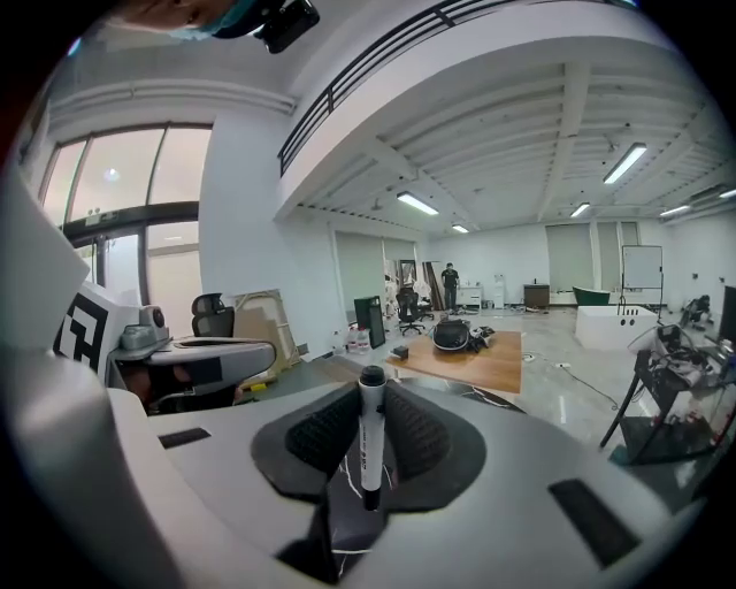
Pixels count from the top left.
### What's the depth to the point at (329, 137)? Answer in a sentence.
Looking through the camera, the point at (329, 137) is about 1.32 meters away.

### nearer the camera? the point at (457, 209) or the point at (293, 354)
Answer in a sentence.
Of the point at (293, 354) and the point at (457, 209), the one nearer the lens is the point at (293, 354).

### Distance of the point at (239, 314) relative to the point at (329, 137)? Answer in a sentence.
The point at (239, 314) lies at a distance from the point at (329, 137) of about 2.54 meters.

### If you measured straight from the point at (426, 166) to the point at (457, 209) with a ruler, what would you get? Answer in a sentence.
From the point at (426, 166) to the point at (457, 209) it is 2.10 meters.

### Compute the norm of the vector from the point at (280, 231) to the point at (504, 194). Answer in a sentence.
The real-world distance between the point at (280, 231) and the point at (504, 194) is approximately 4.56 meters.

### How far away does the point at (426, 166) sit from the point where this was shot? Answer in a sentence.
The distance from the camera to the point at (426, 166) is 2.11 meters.

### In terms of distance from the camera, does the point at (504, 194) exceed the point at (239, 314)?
Yes

